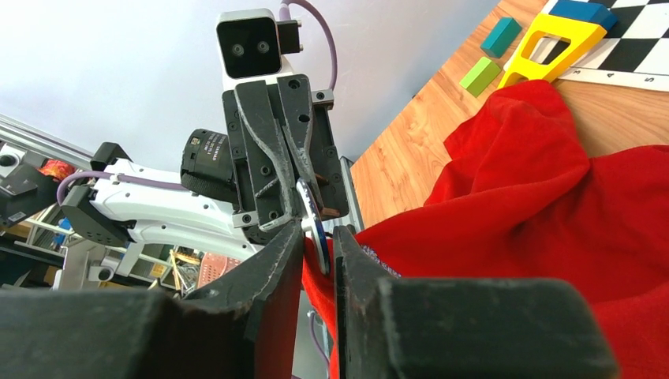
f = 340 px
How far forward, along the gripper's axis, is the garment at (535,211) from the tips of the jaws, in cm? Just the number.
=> 9.8
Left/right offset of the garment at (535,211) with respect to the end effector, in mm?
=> right 191
